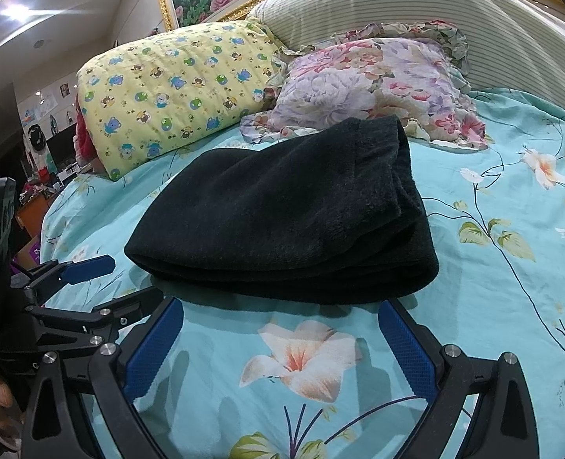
Query: Please report the distance between the lens and the surface at [469, 111].
Result: About 29.1 centimetres.
Query: What's the length of the vector from the surface at [341, 96] to the surface at [356, 87]?
Result: About 3.2 centimetres.
Query: Does this frame include the pants?
Result: Yes.
